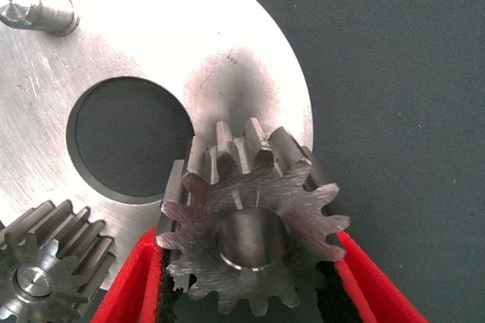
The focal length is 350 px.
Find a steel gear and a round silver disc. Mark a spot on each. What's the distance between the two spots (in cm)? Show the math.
Steel gear: at (248, 232), depth ≈ 7.4 cm
Round silver disc: at (166, 21), depth ≈ 12.0 cm
Offset across the image ≈ 6.6 cm
Depth offset = 12.0 - 7.4 = 4.6 cm
Total distance = √(offset across the image² + depth offset²) = √(6.6² + 4.6²) = 8.0 cm
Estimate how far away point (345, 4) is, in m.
0.122
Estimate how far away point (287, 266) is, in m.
0.076
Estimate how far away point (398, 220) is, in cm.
14.1
